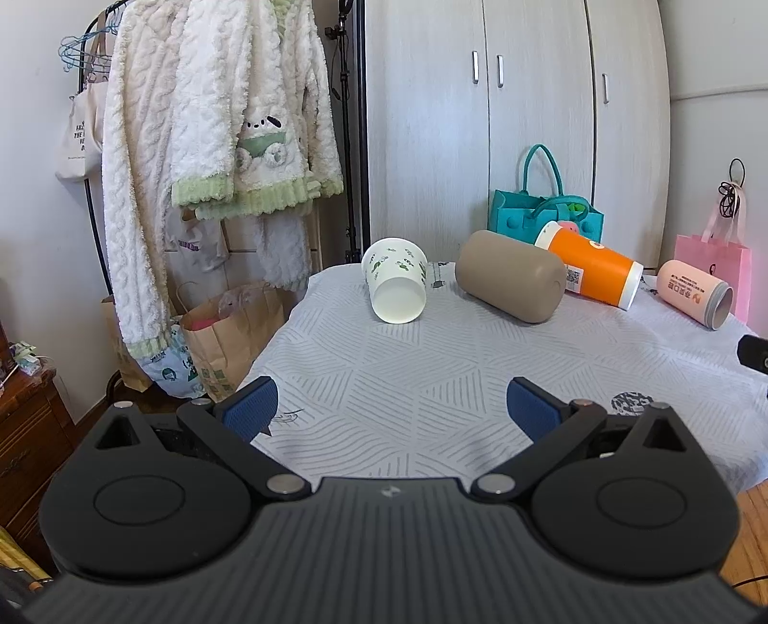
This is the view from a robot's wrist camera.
what is distance of the white cup at <393, 263> to the camera
Answer in inches.
13.9
Would a 1 inch slot accommodate the white cup at <393, 263> widthwise?
Nope.
Find the real distance, not the image one, between the orange cup at <601, 274> and the white cup at <393, 263>. Answer in inches.
9.6
